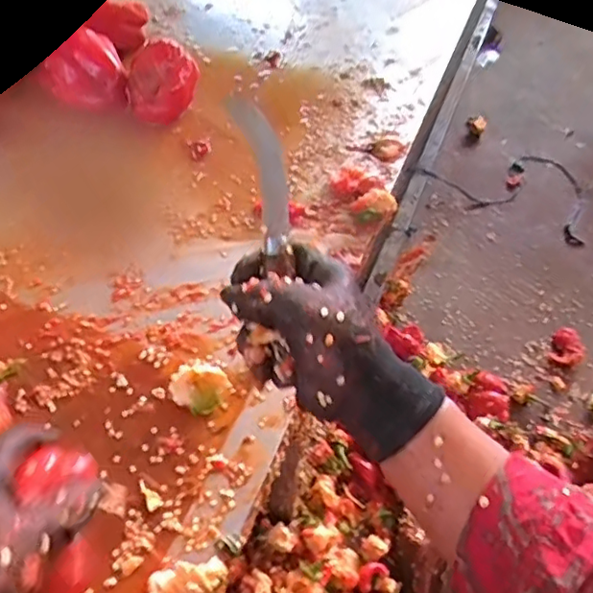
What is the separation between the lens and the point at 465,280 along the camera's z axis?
110.9cm

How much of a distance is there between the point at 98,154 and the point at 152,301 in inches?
8.87

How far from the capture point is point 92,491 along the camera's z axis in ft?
1.18

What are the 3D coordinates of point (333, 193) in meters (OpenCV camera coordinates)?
(0.040, -0.111, 0.652)

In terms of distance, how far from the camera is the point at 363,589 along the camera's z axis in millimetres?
762

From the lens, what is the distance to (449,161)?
4.058ft

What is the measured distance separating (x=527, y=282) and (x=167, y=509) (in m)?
0.84

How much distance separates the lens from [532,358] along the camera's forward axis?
1023 millimetres

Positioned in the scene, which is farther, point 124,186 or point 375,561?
point 375,561

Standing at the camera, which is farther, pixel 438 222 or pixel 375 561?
pixel 438 222

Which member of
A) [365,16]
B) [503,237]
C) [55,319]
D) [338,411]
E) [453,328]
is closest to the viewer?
[338,411]

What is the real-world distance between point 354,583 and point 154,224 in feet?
1.65

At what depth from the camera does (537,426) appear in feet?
3.05

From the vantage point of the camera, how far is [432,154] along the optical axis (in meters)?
1.23

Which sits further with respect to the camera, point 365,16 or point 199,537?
point 365,16

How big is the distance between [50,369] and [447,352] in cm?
67.8

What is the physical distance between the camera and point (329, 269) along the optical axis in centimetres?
36.6

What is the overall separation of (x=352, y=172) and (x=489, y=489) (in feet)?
1.34

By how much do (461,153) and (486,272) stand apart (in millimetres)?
273

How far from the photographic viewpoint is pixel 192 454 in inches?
18.71

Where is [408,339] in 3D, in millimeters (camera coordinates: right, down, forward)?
(186, 71, 1010)

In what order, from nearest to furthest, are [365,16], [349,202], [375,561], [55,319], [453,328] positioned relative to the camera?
[55,319] → [349,202] → [375,561] → [365,16] → [453,328]

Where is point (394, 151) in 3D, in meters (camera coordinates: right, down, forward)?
(0.114, -0.168, 0.704)
